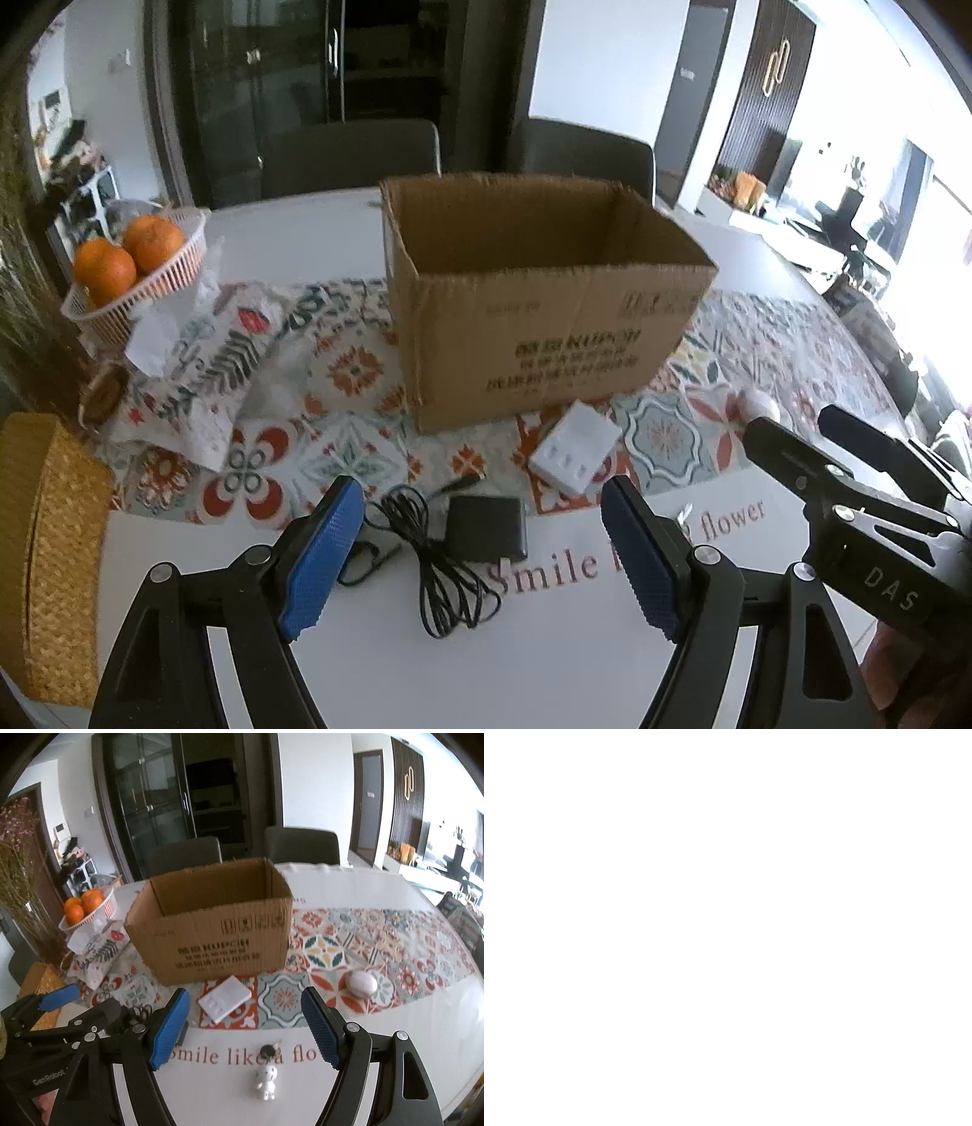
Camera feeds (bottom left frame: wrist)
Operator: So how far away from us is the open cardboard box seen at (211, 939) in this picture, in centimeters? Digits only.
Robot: 24.7
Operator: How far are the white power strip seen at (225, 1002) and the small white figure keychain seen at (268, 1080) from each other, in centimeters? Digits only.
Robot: 13.5
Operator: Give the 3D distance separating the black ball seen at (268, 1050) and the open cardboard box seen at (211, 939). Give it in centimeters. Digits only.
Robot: 17.2
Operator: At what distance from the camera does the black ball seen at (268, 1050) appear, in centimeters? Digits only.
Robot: 22.4
